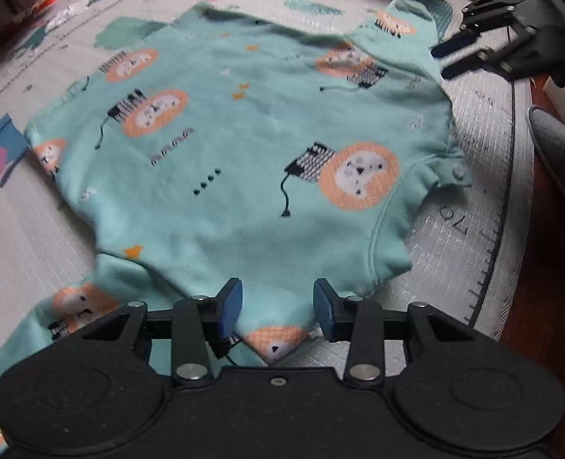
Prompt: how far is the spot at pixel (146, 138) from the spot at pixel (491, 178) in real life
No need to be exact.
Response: 0.31 m

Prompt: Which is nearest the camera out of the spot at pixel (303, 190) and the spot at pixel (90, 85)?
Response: the spot at pixel (303, 190)

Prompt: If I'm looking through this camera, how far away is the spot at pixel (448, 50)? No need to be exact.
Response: 0.20 m

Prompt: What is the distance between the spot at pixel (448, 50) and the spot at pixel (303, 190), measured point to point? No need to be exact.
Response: 0.20 m

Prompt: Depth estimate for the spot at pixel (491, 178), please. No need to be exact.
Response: 0.21 m

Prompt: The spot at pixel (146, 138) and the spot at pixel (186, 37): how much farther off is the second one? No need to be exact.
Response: 0.07 m

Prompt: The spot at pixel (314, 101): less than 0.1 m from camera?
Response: no

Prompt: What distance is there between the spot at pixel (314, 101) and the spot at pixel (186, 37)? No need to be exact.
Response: 0.21 m

